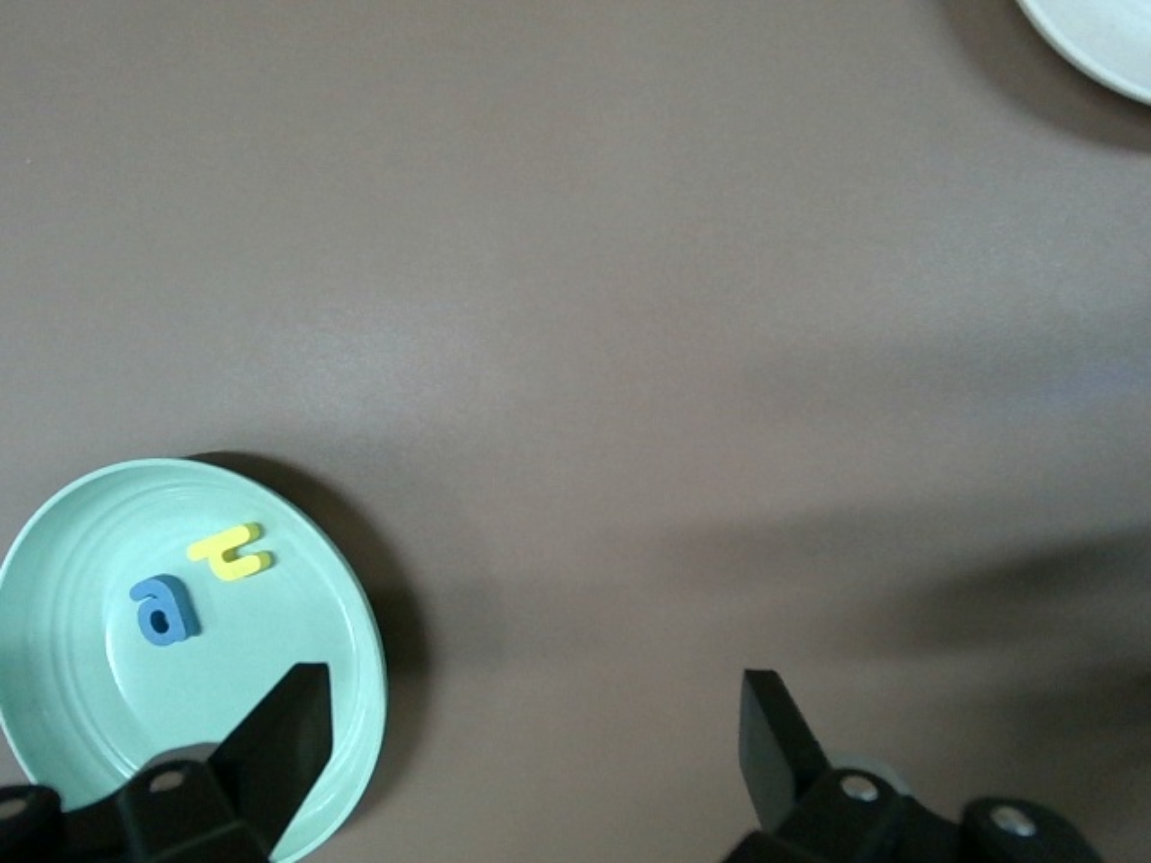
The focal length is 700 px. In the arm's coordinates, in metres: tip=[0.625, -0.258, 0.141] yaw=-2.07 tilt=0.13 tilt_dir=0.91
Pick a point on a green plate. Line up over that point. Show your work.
Green plate: pixel (71, 538)
Spot straight below the gripper: (602, 557)
Gap right in the image: about -0.254 m
Gap up in the image: about 0.007 m
Image right, in the arm's axes = (cos(yaw), sin(yaw)) = (cos(-2.07), sin(-2.07)) = (-0.479, -0.878)
Image up, in the arm's axes = (-sin(yaw), cos(yaw)) = (0.878, -0.479)
Move = gap right * image right + gap up * image up = -0.254 * (-0.479, -0.878) + 0.007 * (0.878, -0.479) = (0.128, 0.220) m
New position = tip + move = (0.625, -0.258) + (0.128, 0.220) = (0.753, -0.038) m
Distance to move = sqrt(0.128^2 + 0.220^2) = 0.255 m
Lined up already (within 0.02 m)? 0.255 >= 0.02, so no
